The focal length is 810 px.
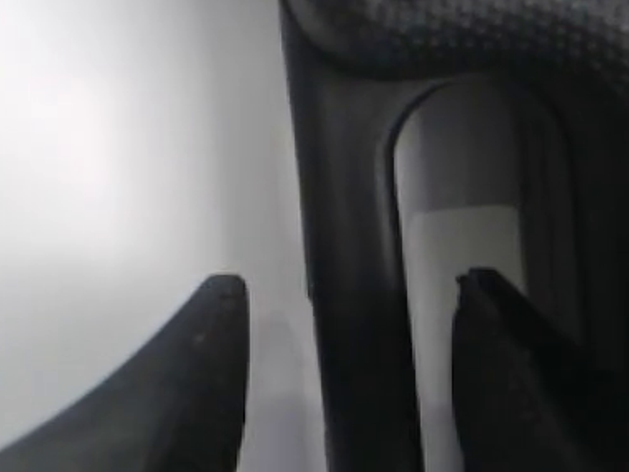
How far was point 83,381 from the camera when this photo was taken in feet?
0.524

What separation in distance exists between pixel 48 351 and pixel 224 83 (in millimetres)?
60

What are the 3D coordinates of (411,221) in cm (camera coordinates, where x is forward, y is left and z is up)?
(15.6, -1.9, 0.3)

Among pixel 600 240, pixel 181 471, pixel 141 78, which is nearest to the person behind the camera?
pixel 181 471

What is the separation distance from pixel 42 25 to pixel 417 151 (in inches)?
2.83

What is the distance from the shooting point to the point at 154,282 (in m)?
0.156

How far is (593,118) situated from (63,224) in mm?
96

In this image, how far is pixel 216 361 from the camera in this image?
3.82 inches

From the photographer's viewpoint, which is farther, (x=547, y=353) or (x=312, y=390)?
(x=312, y=390)

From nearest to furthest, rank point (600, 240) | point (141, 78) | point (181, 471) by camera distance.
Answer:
point (181, 471) < point (600, 240) < point (141, 78)

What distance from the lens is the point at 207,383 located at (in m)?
0.094

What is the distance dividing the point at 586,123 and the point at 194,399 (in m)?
0.062

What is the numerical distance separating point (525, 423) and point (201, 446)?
0.035m

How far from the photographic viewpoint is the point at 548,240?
5.17 inches

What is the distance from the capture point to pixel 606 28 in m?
0.097

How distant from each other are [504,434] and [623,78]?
46mm

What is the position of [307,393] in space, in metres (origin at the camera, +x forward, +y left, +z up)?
(0.163, 0.001, -0.030)

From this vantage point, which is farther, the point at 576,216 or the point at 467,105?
the point at 467,105

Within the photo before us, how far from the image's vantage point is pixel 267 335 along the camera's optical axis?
16.0cm

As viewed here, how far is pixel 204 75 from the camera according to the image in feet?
0.485

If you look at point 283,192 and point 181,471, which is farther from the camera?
point 283,192

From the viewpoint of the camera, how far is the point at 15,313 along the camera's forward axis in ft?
0.512

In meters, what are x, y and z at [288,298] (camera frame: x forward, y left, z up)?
(0.158, 0.005, -0.012)
